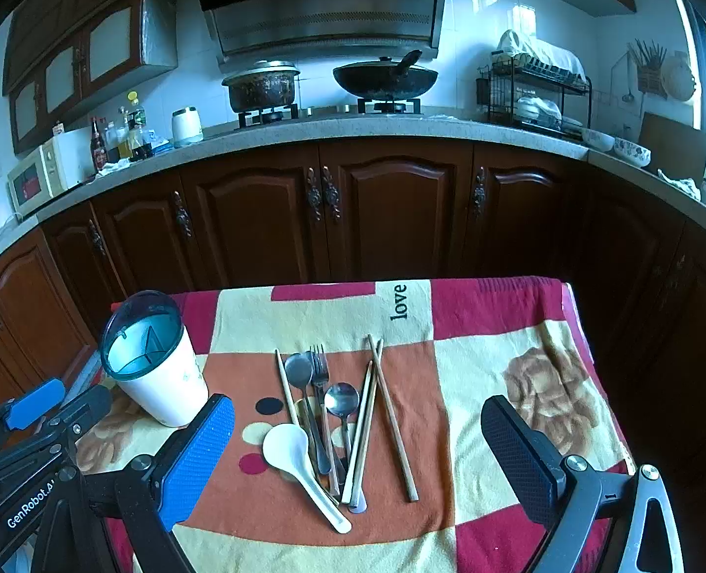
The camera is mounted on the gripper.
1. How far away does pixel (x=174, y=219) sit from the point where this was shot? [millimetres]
Around 786 millimetres.
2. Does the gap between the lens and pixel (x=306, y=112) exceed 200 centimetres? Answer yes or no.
No.
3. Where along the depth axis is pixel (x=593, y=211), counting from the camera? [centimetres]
69.0 centimetres, roughly.
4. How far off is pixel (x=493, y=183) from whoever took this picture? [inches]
29.3 inches from the camera.
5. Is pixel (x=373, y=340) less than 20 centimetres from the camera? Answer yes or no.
No.
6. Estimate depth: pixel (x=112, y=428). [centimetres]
The depth is 30.3 centimetres.
